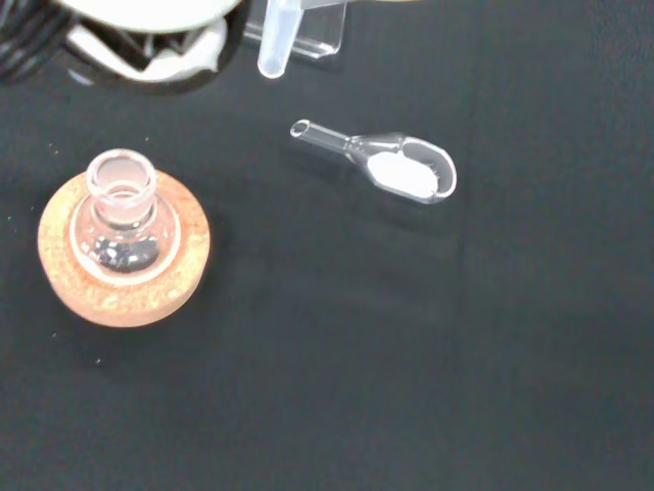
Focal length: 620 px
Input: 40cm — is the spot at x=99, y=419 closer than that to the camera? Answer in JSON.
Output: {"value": true}
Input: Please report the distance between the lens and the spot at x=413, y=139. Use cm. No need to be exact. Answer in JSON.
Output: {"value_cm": 39}
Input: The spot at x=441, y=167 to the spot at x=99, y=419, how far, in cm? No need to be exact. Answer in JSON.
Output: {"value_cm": 25}
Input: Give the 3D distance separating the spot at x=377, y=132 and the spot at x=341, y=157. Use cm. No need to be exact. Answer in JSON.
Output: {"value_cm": 3}
